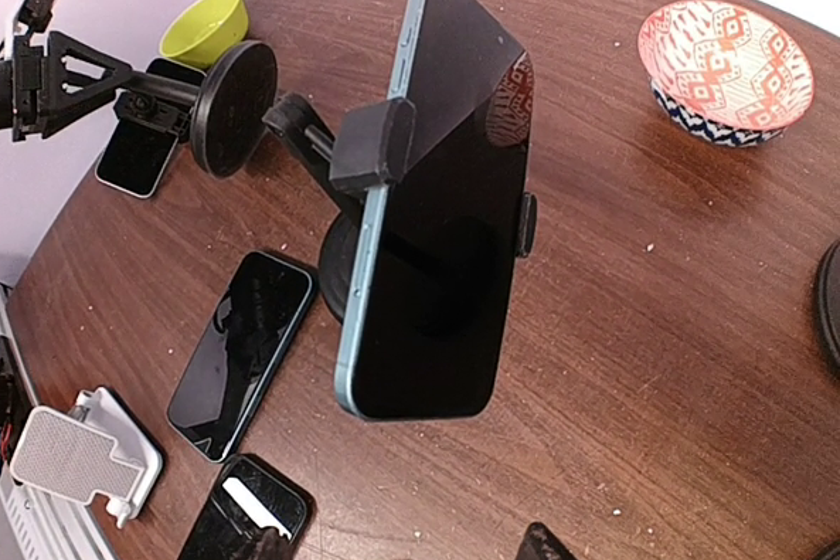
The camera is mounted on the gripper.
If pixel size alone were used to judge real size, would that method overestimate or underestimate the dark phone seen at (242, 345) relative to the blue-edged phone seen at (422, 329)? underestimate
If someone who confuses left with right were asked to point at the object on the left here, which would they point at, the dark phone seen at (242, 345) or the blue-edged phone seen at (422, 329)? the blue-edged phone
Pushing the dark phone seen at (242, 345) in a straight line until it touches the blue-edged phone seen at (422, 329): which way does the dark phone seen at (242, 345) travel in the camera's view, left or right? right
